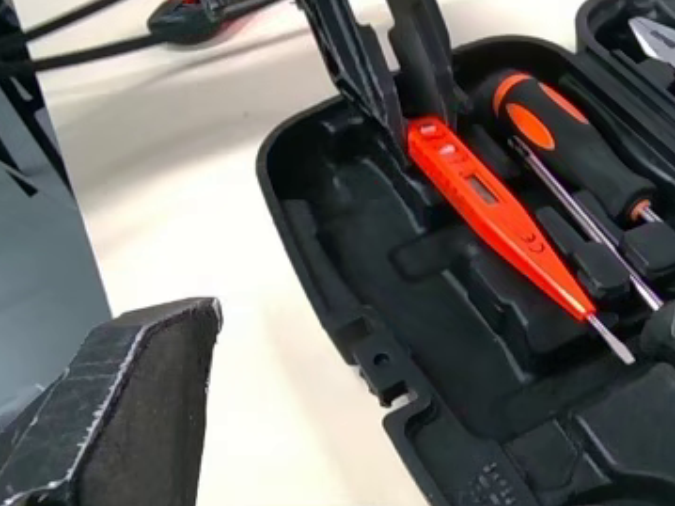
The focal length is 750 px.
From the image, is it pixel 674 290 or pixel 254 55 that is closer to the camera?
pixel 674 290

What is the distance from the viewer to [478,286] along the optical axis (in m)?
0.248

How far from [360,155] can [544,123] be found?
74 mm

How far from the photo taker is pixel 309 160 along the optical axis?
0.304 m

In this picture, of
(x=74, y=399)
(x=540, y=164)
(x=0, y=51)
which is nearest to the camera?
(x=74, y=399)

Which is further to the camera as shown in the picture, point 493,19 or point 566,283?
point 493,19

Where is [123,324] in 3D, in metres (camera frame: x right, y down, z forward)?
(-0.022, 0.007, 0.080)

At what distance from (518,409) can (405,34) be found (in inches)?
5.75

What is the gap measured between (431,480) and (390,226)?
11.3 cm

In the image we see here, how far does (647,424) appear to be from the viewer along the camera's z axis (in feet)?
0.662

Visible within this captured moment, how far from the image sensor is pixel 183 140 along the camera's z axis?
35.1 cm

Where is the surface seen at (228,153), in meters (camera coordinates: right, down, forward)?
(-0.047, -0.044, 0.339)

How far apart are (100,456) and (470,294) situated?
20.5 cm

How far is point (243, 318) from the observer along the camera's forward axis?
275mm

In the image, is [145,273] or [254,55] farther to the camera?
[254,55]

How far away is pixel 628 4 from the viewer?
0.326 m

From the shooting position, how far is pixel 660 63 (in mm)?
299

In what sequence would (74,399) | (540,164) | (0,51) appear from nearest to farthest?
(74,399) → (540,164) → (0,51)

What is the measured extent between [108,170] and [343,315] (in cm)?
16.0

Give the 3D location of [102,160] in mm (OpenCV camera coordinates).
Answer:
(-105, -41, 351)

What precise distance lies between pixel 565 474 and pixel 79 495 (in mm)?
170

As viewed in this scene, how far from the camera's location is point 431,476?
0.201 meters

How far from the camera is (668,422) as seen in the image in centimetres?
20.1
